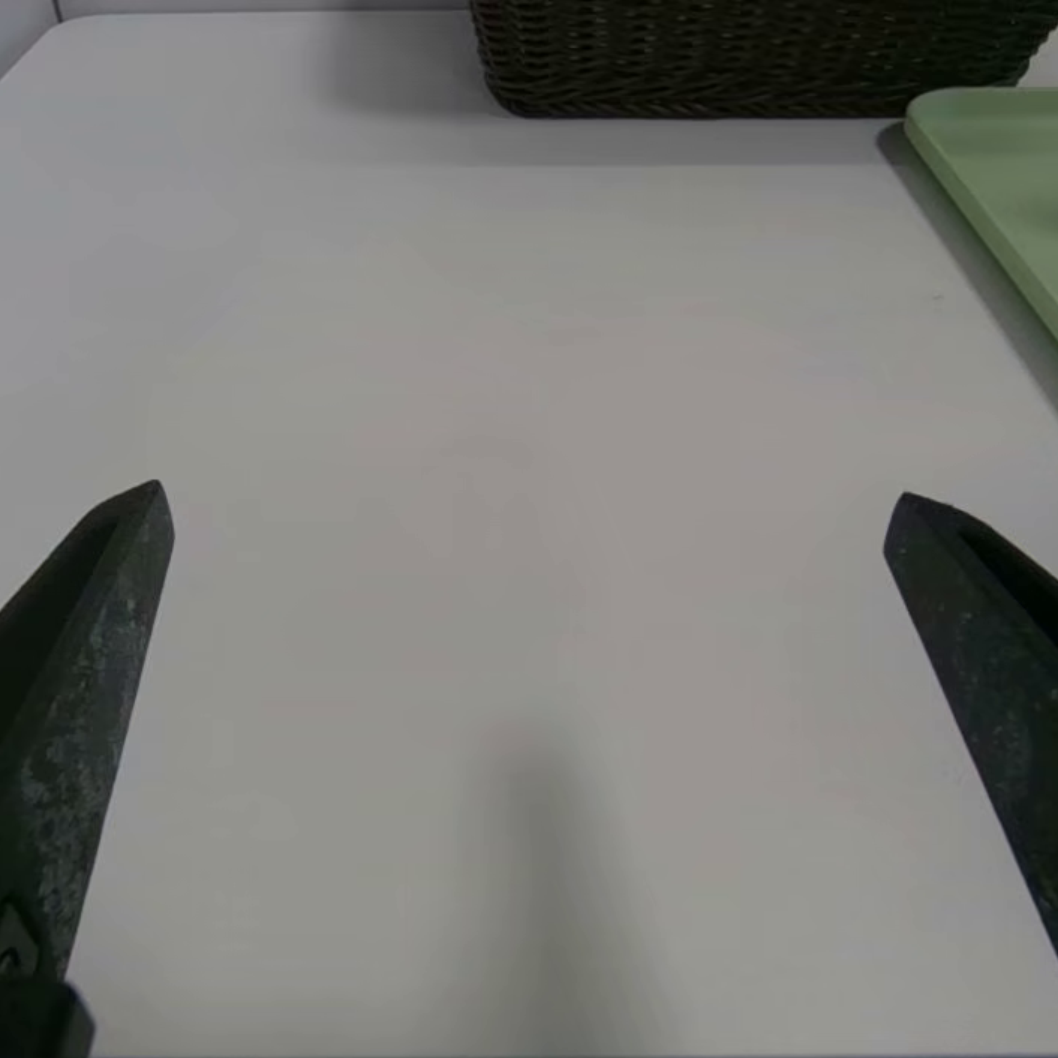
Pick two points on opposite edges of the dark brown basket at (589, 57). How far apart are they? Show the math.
Actual size: about 23.3 cm
Opposite edges: (481, 58), (1028, 58)
Apparent size = 1028 - 481 = 547 px
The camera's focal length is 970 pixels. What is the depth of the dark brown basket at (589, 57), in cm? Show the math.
Distance = focal length * actual size / apparent size = 970 * 23.3 / 547 = 41.3 cm
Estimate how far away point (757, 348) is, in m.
0.30
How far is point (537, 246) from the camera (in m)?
0.35
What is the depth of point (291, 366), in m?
0.30
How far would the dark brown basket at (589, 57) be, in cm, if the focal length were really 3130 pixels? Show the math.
Distance = focal length * actual size / apparent size = 3130 * 23.3 / 547 = 133.3 cm
